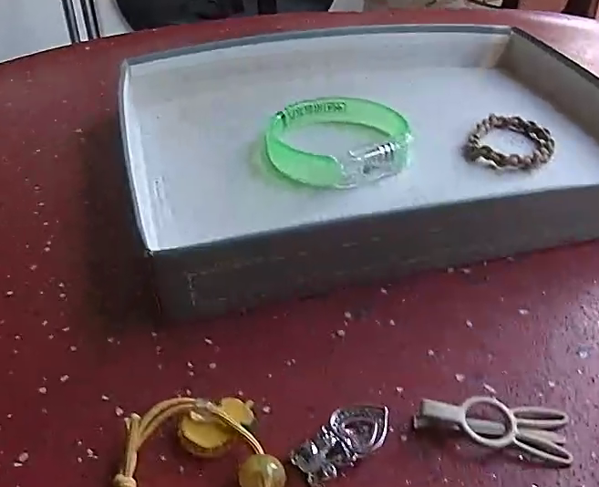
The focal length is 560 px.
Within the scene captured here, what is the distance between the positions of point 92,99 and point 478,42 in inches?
11.15

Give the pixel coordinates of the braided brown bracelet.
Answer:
[510, 143]

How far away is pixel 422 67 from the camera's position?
394mm

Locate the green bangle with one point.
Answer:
[335,143]

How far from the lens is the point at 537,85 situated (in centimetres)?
38.0

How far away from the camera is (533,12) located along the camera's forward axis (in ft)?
1.81

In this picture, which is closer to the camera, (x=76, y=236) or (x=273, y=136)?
(x=76, y=236)

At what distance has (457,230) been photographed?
0.692 ft

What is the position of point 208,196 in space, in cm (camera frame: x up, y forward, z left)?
(2.3, 26.6, 4.3)

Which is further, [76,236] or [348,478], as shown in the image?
[76,236]

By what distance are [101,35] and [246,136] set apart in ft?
3.27

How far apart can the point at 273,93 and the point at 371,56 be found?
0.262 ft

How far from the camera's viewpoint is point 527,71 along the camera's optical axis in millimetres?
391

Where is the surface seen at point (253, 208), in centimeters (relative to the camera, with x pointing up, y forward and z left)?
(1.6, 25.6, 2.1)

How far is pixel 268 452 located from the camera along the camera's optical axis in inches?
6.43

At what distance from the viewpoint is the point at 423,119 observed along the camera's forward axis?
0.33 metres

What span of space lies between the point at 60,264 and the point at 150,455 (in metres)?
0.11

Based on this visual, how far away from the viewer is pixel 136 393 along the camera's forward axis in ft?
0.59

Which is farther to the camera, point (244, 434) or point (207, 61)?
point (207, 61)
